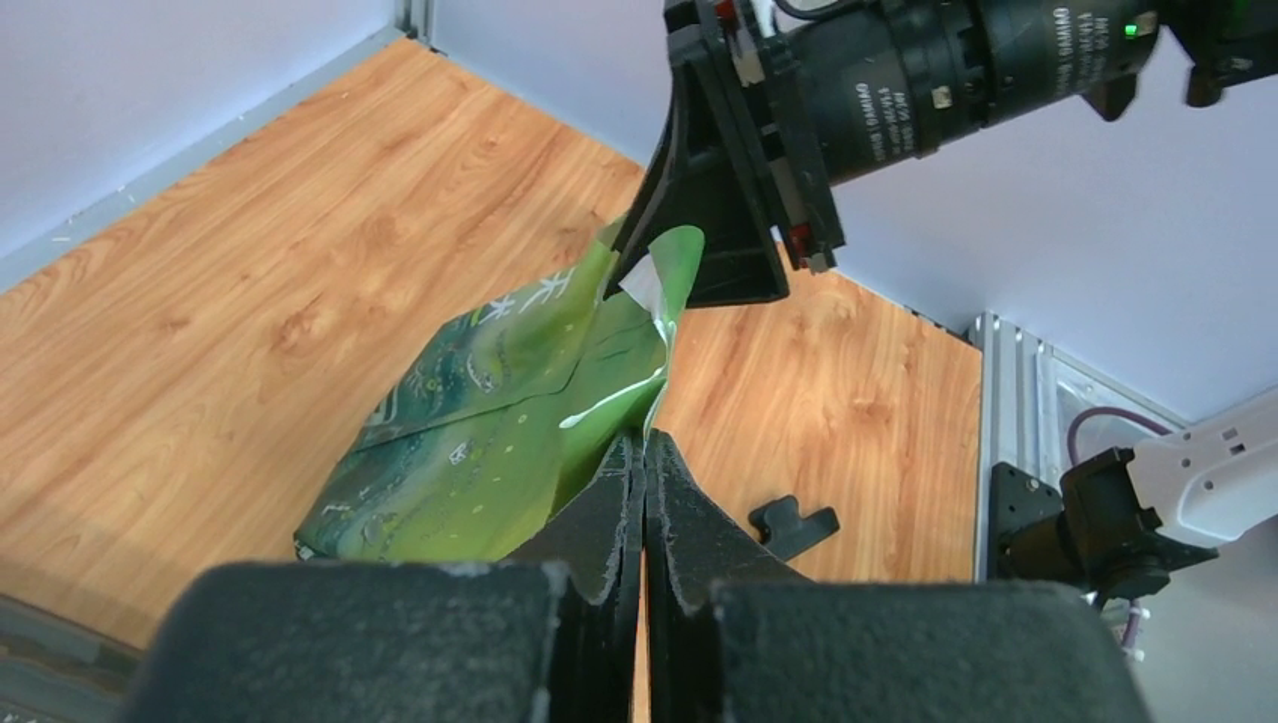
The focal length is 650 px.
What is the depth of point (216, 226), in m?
0.485
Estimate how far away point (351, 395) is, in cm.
44.8
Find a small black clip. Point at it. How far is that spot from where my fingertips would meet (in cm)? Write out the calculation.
Where the fingertips would meet: at (644, 444), depth ≈ 14.9 cm
Small black clip: at (791, 533), depth ≈ 48.9 cm
Forward = object depth − fingertip depth = 48.9 − 14.9 = 34.0 cm
Right of the fingertips ≈ 10.8 cm
Down from the fingertips ≈ 10.8 cm
Straight-line distance = √(forward² + right² + down²) = √(34.0² + 10.8² + 10.8²) = 37.3 cm
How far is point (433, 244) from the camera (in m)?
0.543
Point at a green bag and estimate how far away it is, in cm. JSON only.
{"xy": [495, 445], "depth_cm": 23.9}
